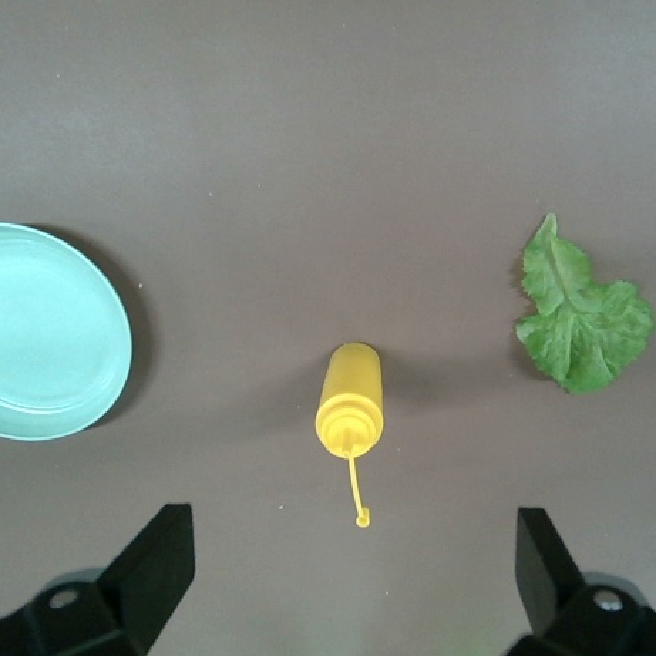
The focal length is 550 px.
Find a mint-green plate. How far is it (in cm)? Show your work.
Location: (33, 328)
Edge pixels: (34, 229), (34, 440)
Span in pixels = 440 - 229 = 211 px
True span ≈ 19.4 cm
Distance = focal length × true span / span in pixels = 550 × 19.4 / 211 = 50.6 cm
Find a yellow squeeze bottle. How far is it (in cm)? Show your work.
Location: (350, 413)
Edge pixels: (316, 428), (379, 437)
Span in pixels = √((379 - 316)² + (437 - 428)²) = 64 px
True span ≈ 4.5 cm
Distance = focal length × true span / span in pixels = 550 × 4.5 / 64 = 38.7 cm
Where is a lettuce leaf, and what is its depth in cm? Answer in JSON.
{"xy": [589, 330], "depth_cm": 51.2}
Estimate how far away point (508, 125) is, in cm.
47.2
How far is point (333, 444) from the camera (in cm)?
37.6
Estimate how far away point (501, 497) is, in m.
0.57
